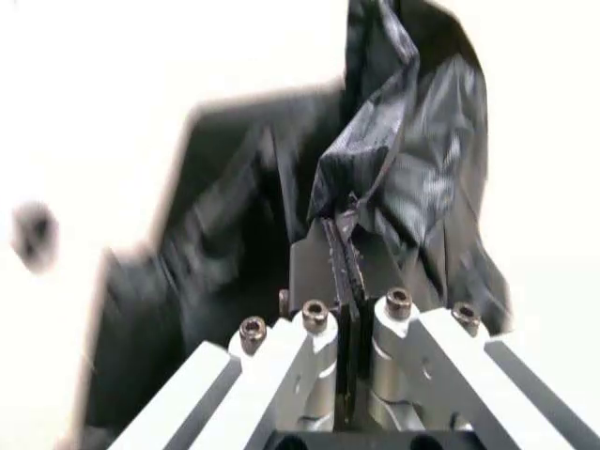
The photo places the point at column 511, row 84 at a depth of 32 cm.
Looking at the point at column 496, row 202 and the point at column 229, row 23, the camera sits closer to the point at column 496, row 202.
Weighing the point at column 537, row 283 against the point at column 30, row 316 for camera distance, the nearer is the point at column 537, row 283.
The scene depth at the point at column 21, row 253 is 43 cm.
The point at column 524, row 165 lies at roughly 31 cm from the camera.
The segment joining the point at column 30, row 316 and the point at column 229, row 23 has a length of 41 cm.
